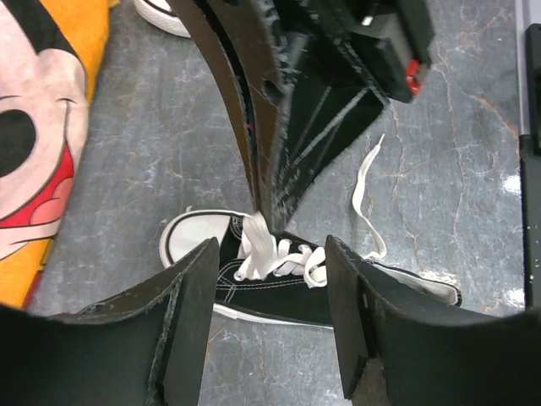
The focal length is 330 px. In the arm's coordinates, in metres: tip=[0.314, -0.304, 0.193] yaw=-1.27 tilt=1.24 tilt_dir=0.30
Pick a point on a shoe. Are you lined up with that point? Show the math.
Shoe: at (167, 23)
Going straight down, the gripper lands at: (271, 250)
Offset right in the image ≈ -0.129 m
Offset up in the image ≈ 0.310 m
Image right, in the arm's axes = (cos(yaw), sin(yaw)) = (cos(-1.27), sin(-1.27)) = (0.296, -0.955)
Image up, in the arm's axes = (-sin(yaw), cos(yaw)) = (0.955, 0.296)
Move = offset right × image right + offset up × image up = -0.129 × (0.296, -0.955) + 0.310 × (0.955, 0.296) = (0.258, 0.215) m
Target = tip + move = (0.314, -0.304) + (0.258, 0.215) = (0.572, -0.089) m
Distance to move = √(0.258² + 0.215²) = 0.336 m
Lined up (within 0.02 m)? 0.336 ≥ 0.02, so no
